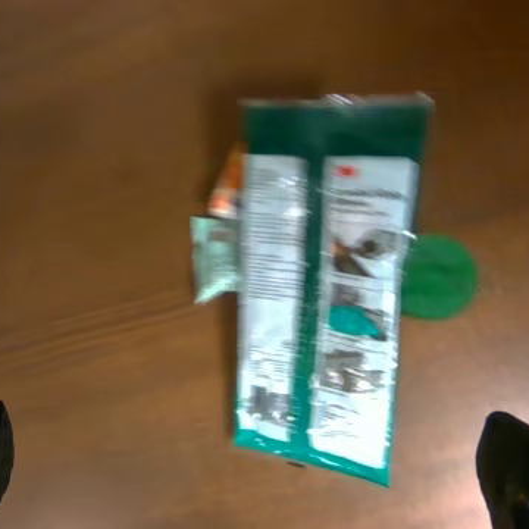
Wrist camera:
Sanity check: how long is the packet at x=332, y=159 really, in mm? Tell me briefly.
The longest visible dimension of the packet at x=332, y=159 is 305 millimeters.

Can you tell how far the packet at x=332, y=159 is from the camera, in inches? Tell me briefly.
Seen from the camera, the packet at x=332, y=159 lies at a depth of 14.3 inches.

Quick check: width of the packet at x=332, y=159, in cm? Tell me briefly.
The packet at x=332, y=159 has a width of 12.8 centimeters.

